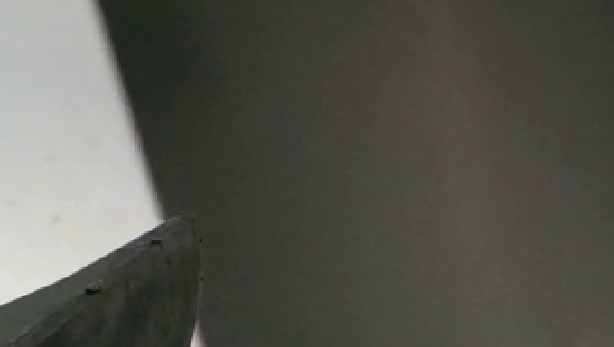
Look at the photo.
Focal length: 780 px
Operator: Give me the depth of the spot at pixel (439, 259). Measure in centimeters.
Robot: about 29.5 centimeters
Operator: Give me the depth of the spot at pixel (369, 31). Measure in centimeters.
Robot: about 26.3 centimeters
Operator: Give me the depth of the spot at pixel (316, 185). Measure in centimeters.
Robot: about 27.3 centimeters
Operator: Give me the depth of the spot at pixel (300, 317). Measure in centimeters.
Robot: about 28.5 centimeters
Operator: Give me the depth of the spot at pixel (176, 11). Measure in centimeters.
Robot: about 24.5 centimeters
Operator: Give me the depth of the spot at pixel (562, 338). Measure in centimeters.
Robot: about 32.3 centimeters
